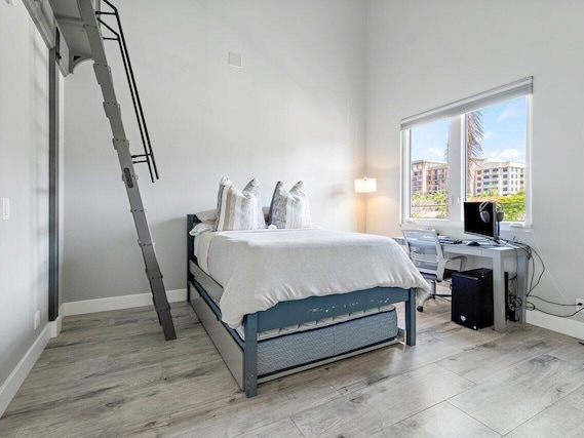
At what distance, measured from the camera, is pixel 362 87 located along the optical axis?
4579 mm

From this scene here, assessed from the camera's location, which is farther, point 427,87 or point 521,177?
point 427,87

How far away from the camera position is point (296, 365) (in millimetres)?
1847

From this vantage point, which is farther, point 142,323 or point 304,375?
point 142,323

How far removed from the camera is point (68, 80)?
288 centimetres

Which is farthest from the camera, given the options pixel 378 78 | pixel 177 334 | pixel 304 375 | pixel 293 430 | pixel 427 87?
pixel 378 78

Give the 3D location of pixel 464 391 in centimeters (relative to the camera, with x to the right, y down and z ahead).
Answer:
(95, 95, 168)

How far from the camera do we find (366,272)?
1.99m

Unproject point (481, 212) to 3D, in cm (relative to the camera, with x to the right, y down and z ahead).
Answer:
(174, -6, 281)

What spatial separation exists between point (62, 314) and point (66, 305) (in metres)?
0.16

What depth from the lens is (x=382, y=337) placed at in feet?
7.13

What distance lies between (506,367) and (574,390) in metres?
0.31

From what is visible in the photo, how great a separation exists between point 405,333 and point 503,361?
23.9 inches

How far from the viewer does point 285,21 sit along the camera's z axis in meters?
3.95

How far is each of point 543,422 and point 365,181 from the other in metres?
3.14

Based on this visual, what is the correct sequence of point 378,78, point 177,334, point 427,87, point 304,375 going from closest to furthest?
point 304,375
point 177,334
point 427,87
point 378,78

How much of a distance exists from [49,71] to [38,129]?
0.56m

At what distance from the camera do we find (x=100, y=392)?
166cm

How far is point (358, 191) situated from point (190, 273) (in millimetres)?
2454

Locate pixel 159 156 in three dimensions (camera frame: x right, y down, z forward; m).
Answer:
(-1.43, -0.68, 3.26)

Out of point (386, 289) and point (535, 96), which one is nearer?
point (386, 289)

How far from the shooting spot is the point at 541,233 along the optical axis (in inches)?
104

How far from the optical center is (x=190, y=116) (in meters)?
3.39
